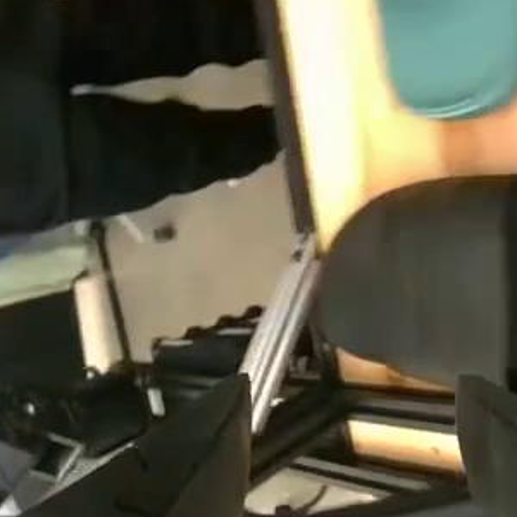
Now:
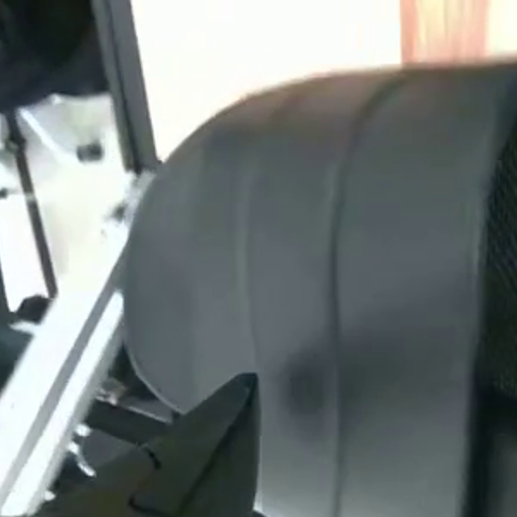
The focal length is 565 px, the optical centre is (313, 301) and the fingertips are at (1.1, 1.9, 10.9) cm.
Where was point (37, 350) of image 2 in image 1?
[260, 334]
